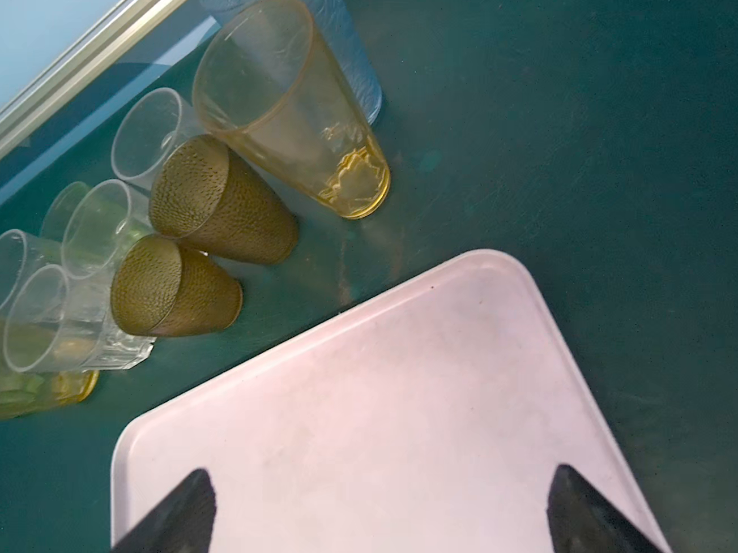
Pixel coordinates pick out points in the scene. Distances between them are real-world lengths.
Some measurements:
Distance between pixel 650,331 and pixel 202,429 please
Round it.
Answer:
My estimate is 13in.
Looking at this photo, is pixel 702,200 or pixel 202,429 farther from where the picture was taken?
Answer:
Farther: pixel 202,429
Is pixel 319,150 more remote from the camera than pixel 135,240?
Answer:
nope
